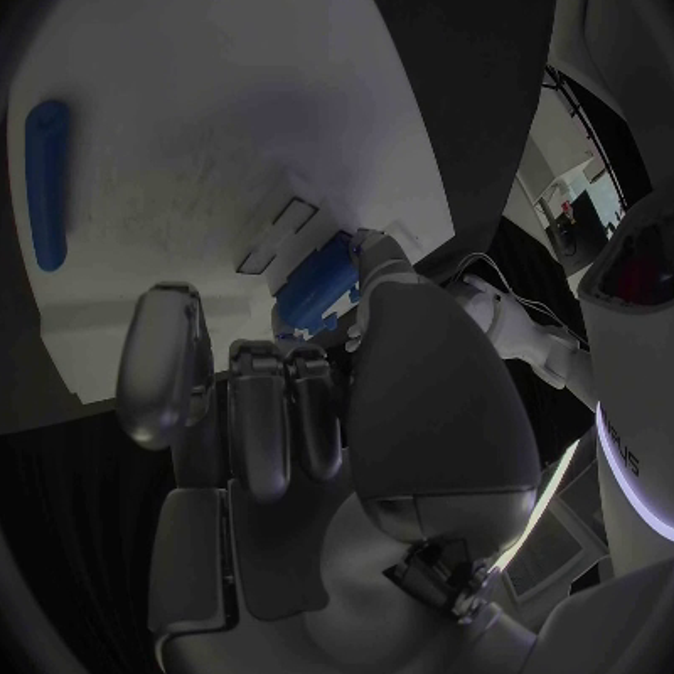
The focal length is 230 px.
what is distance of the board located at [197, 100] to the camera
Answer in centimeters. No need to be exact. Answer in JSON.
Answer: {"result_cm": 5}
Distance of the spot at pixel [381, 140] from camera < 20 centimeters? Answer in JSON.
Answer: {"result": true}
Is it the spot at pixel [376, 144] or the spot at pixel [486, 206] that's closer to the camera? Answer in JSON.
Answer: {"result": "spot at pixel [376, 144]"}
